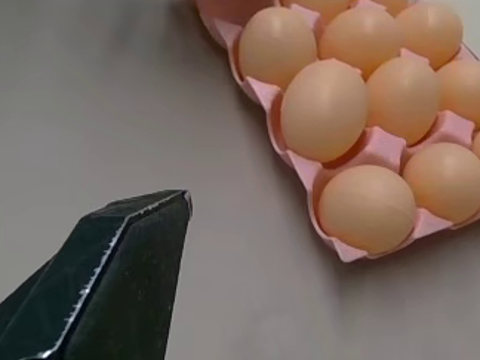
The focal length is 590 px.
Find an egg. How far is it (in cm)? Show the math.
Position in the image: (368, 203)
Opposite edges: (325, 187), (413, 228)
Span in pixels = √((413 - 325)² + (228 - 187)²) = 97 px
Real span ≈ 4.3 cm
Depth = focal length · real span / span in pixels = 590 · 4.3 / 97 = 26.2 cm
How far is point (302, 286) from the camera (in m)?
0.272
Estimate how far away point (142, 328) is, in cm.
7.8
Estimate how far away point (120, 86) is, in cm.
32.2
